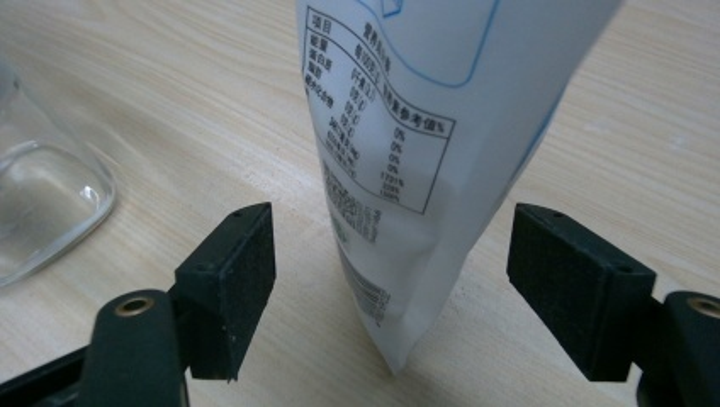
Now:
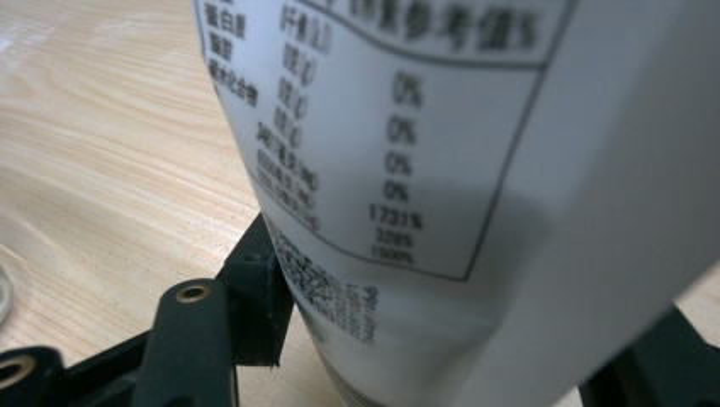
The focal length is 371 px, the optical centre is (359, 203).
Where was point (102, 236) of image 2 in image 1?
[175, 153]
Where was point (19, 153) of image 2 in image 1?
[102, 74]
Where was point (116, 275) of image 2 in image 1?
[188, 184]
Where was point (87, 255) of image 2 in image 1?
[165, 166]
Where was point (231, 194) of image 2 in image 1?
[277, 129]
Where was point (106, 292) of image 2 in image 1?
[182, 196]
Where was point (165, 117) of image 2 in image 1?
[220, 53]
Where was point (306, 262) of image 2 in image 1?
[345, 192]
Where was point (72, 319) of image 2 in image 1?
[159, 213]
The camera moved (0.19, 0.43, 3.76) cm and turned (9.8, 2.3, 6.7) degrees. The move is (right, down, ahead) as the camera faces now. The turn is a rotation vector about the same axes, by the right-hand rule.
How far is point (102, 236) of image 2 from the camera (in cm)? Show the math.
Match in image 1: (175, 153)
Lens distortion: small
With the camera's turn undone = (175, 153) rotated by (-9.8, -2.3, -6.7) degrees = (156, 239)
Parallax in x = 156 - 102 = 54 px
Pixels from centre = 156 - 359 = -203 px
Depth = (focal length × move right - pixels from centre × move ahead) / parallax = (371 × 0.19 - (-203) × 3.76) / 54 = (70.49 - (-763.28)) / 54 = 833.77 / 54 = 15.4 cm
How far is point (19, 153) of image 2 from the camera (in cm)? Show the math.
Match in image 1: (102, 74)
Lens distortion: small
With the camera's turn undone = (102, 74) rotated by (-9.8, -2.3, -6.7) degrees = (80, 170)
Parallax in x = 80 - 19 = 61 px
Pixels from centre = 80 - 359 = -279 px
Depth = (focal length × move right - pixels from centre × move ahead) / parallax = (371 × 0.19 - (-279) × 3.76) / 61 = (70.49 - (-1049.04)) / 61 = 1119.53 / 61 = 18.4 cm
